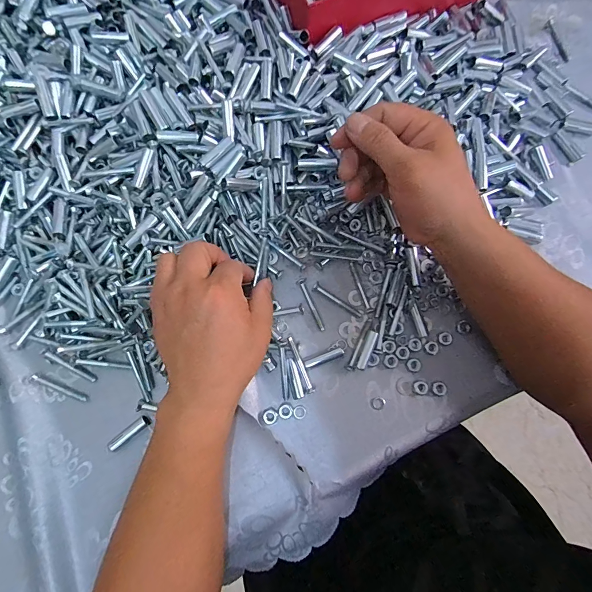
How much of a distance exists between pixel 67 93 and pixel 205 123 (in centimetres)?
15.9

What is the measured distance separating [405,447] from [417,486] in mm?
174

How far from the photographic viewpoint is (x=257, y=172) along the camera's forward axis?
352 mm

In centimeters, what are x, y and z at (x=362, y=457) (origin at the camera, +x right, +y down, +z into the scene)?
(6.3, 15.2, 33.0)

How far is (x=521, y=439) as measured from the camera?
3.390ft

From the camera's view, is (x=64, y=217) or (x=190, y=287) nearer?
(x=190, y=287)

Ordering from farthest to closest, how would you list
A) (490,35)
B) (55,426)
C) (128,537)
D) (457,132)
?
(490,35) > (457,132) > (55,426) > (128,537)

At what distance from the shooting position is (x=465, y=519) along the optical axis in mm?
411

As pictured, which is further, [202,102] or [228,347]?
[202,102]

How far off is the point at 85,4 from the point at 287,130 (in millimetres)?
275

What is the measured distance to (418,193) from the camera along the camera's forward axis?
0.830 ft

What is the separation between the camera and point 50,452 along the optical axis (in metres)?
0.322

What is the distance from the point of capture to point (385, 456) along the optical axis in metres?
0.331

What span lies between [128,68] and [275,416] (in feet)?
1.288

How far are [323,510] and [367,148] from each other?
32.1cm

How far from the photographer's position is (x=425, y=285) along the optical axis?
35.7cm

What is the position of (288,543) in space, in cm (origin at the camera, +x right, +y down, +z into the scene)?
(-0.7, 23.2, 33.0)

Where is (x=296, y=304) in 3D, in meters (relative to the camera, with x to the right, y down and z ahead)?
(0.000, 0.009, 0.355)

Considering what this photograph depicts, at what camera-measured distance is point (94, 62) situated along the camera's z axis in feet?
1.243

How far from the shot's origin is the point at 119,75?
37.1 cm

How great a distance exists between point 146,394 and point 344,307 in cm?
20.8

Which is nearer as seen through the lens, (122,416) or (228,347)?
(228,347)

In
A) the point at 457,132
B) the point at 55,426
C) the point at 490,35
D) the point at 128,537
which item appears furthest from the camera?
the point at 490,35
